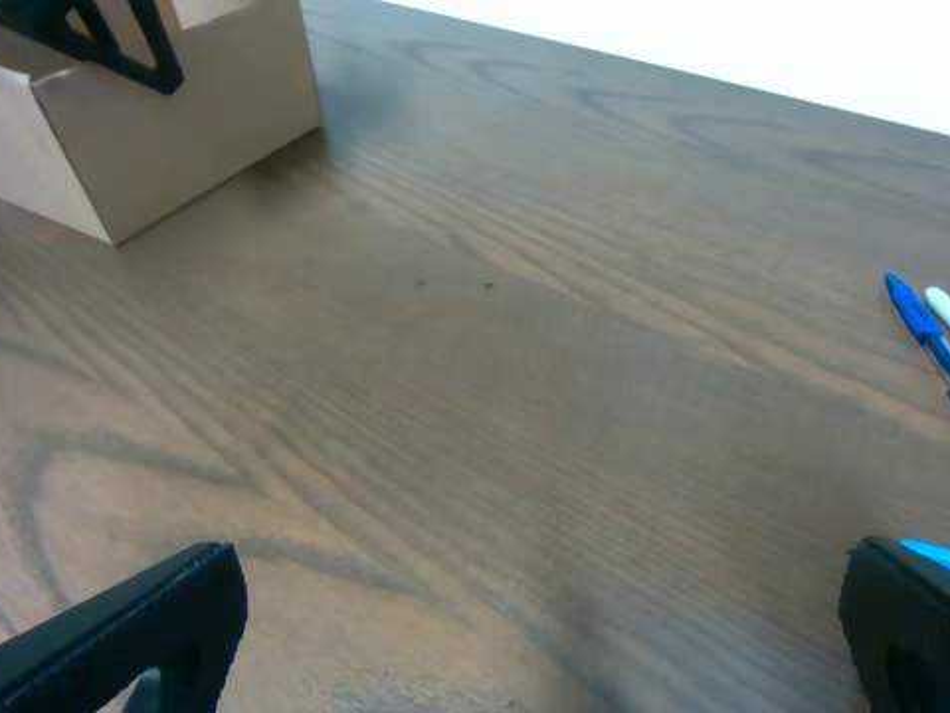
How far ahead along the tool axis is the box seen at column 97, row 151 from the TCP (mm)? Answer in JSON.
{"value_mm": 292}
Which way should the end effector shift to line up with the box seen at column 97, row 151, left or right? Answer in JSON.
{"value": "left"}
